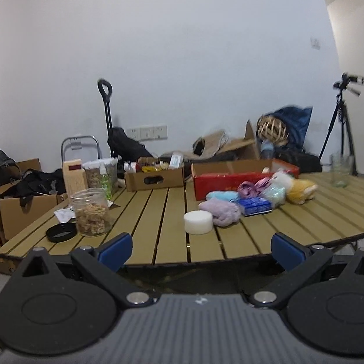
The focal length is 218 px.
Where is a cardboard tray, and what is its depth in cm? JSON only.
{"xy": [154, 178], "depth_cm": 76.5}
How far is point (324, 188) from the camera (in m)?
0.646
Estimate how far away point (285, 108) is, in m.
1.226
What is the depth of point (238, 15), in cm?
118.5
